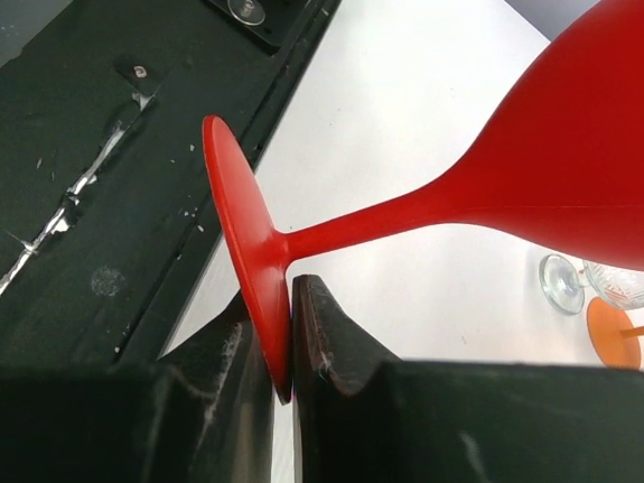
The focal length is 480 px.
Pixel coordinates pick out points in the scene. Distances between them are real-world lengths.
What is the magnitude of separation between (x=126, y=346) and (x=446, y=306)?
0.228 meters

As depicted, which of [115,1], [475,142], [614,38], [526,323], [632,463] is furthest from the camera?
[526,323]

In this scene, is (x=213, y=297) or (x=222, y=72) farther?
(x=222, y=72)

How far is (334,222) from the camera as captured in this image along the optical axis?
12.8 centimetres

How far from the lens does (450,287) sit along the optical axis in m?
0.374

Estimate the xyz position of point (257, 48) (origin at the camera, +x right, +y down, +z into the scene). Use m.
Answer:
(-0.049, -0.144, 0.355)

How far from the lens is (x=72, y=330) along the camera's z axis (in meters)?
0.228

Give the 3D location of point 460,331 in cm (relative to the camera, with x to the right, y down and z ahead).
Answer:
(10.2, 6.6, 36.4)

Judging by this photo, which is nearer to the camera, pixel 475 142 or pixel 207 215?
pixel 475 142

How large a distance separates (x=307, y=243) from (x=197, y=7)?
11.16 inches

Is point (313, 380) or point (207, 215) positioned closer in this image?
point (313, 380)

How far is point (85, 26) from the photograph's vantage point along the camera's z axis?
28.5cm

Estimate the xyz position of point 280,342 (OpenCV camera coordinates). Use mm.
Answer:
(-9, 22, 104)

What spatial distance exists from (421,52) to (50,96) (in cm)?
34.2

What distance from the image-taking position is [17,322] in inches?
8.47

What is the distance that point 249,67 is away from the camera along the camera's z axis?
0.345 m

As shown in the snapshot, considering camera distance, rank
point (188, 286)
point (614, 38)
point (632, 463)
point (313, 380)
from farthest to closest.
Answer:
point (188, 286) → point (614, 38) → point (313, 380) → point (632, 463)

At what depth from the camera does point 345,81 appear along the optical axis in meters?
0.397

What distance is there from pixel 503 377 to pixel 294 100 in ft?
1.131

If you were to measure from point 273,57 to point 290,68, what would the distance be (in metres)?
0.015

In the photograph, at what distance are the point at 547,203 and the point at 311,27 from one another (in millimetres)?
335

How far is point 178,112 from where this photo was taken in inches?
11.85

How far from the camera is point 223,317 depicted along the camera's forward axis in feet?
0.351
